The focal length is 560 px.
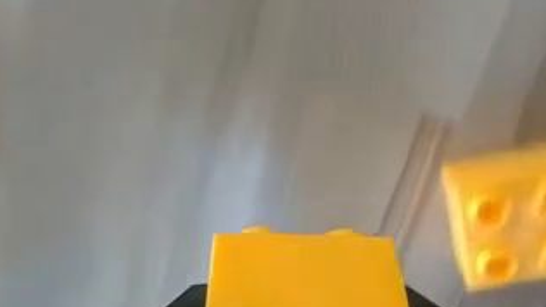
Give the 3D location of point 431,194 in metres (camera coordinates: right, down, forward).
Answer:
(0.047, 0.013, 0.171)

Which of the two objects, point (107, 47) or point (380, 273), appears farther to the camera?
point (107, 47)

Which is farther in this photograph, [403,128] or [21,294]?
[21,294]

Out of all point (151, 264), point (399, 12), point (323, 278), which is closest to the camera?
point (323, 278)

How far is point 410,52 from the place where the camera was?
0.161 metres

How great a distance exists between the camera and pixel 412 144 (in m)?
0.168

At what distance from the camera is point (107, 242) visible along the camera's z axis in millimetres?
187

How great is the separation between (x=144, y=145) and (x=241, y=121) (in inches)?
1.27

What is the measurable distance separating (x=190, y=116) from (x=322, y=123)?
0.131 feet

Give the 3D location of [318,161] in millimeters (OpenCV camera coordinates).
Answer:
(14, 3, 172)

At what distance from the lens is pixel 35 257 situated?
192 mm

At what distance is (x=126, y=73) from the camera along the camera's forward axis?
0.171 meters

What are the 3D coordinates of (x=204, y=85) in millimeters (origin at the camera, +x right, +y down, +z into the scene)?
(-21, -20, 170)

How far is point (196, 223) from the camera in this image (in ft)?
0.595

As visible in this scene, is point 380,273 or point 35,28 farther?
point 35,28

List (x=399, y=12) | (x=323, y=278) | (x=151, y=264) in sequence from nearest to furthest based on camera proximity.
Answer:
(x=323, y=278) < (x=399, y=12) < (x=151, y=264)

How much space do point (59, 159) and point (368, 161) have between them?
99 mm

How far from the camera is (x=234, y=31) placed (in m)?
0.165

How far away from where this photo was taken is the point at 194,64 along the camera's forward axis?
0.552ft

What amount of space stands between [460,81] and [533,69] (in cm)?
1.9

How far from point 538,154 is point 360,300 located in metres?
0.094

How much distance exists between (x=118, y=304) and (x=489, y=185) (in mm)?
128

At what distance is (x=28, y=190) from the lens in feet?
0.607
